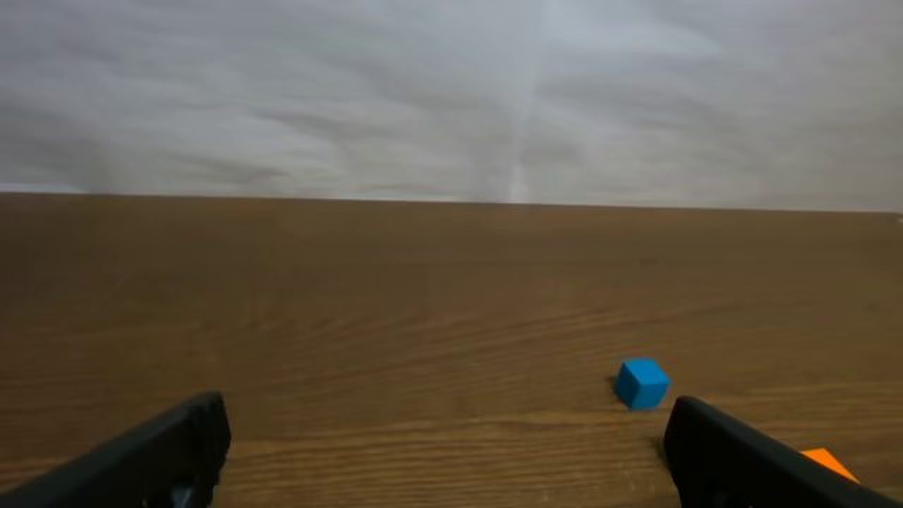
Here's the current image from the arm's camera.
gripper to the small blue block located at (641, 387): go left or go right?

Right.

With 20in more along my pointing direction, would I still be short of the small blue block located at (641, 387)? Return a boolean.

False

